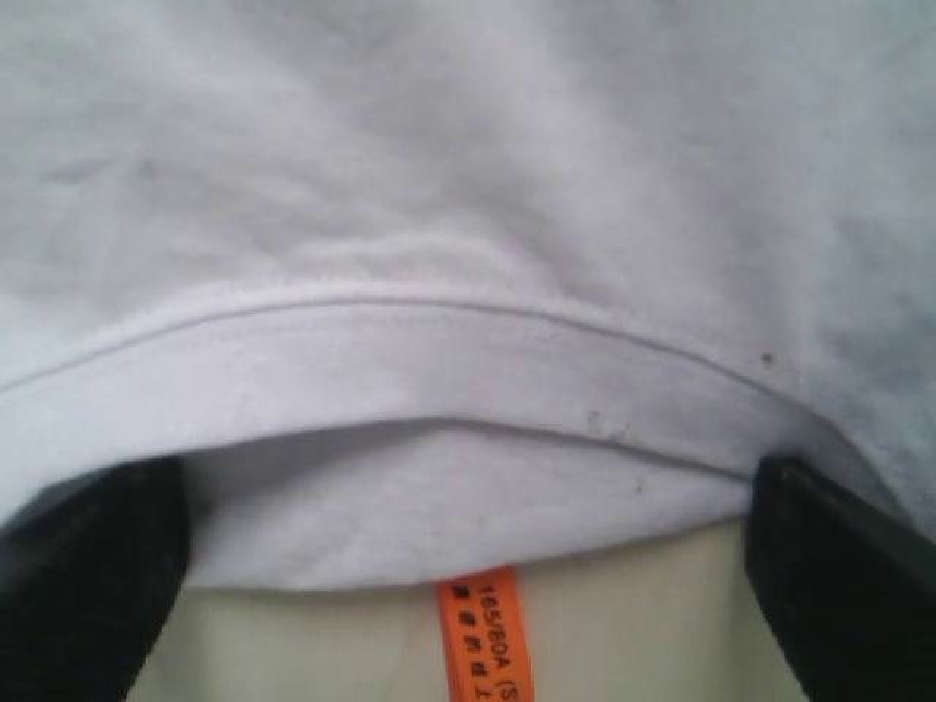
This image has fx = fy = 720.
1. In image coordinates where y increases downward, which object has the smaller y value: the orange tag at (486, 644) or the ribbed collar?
the ribbed collar
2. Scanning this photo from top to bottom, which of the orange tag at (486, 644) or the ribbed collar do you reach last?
the orange tag
